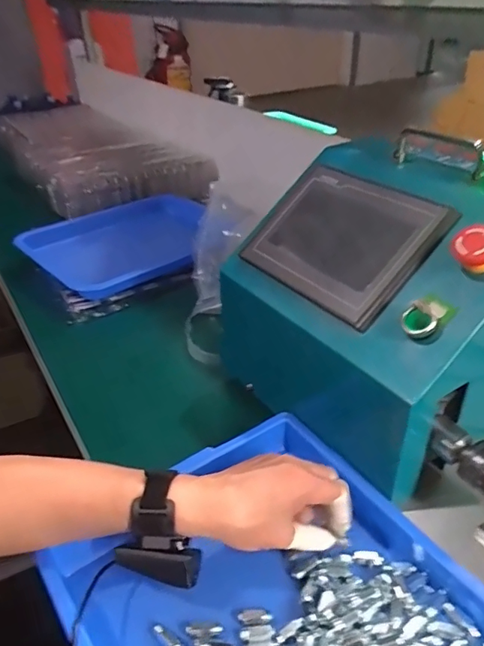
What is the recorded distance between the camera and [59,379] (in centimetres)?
91.6

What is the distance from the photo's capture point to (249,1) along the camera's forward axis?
817 millimetres

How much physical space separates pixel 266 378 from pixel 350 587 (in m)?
0.274

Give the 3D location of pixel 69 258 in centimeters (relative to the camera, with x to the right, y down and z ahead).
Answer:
(-34.9, -13.1, 102.4)

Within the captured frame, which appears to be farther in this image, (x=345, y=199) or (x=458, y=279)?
(x=345, y=199)

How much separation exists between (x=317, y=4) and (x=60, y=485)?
724 mm

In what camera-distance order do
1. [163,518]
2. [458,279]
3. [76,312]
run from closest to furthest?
[163,518]
[458,279]
[76,312]

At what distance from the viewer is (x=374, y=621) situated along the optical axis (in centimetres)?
41.2

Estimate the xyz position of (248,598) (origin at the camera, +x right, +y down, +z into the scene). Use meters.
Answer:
(0.005, 0.240, 0.439)

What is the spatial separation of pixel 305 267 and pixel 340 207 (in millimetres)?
79

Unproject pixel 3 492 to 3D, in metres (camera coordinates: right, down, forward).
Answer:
(-0.188, 0.134, 0.400)

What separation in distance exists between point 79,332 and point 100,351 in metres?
0.052

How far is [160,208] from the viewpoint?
1119 mm

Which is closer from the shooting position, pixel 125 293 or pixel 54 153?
pixel 125 293

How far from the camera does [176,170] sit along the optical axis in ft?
3.697

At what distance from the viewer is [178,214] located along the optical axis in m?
1.112

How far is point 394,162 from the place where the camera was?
1.830ft

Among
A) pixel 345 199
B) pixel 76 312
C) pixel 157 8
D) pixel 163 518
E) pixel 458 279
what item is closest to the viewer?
pixel 163 518

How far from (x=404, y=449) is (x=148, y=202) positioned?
2.773 ft

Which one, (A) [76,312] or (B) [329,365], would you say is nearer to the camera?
(B) [329,365]

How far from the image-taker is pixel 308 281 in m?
0.527

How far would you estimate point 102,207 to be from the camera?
3.707 feet

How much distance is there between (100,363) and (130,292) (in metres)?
0.140
